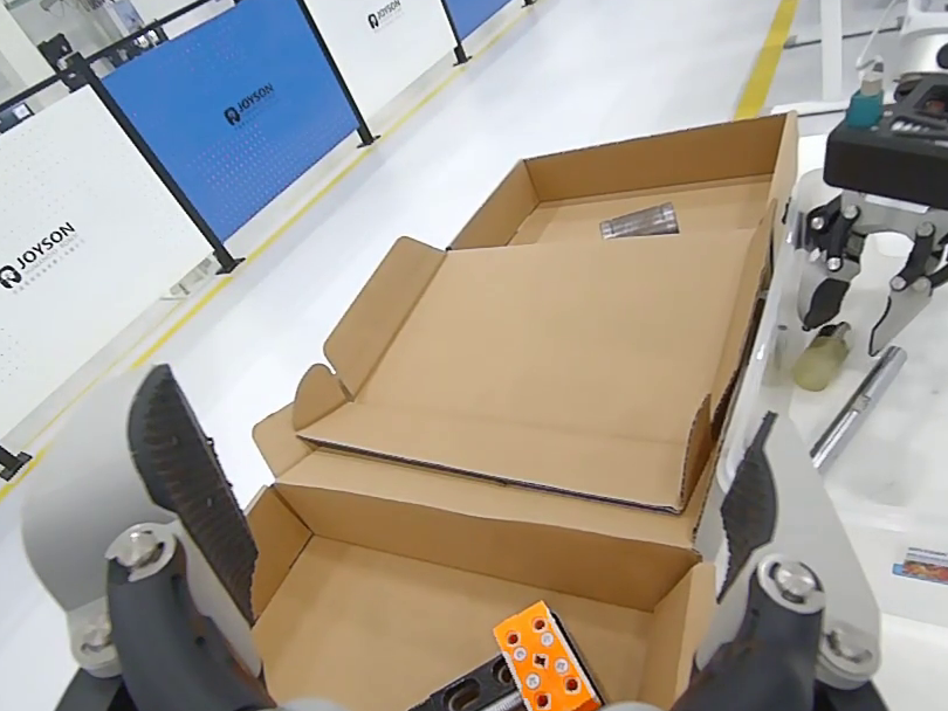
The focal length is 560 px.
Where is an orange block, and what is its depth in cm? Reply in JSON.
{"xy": [556, 690], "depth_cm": 26.1}
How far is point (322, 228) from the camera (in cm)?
302.8
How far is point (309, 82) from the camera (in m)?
3.417
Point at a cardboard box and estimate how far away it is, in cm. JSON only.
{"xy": [550, 356], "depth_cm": 44.0}
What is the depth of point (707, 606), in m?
0.240
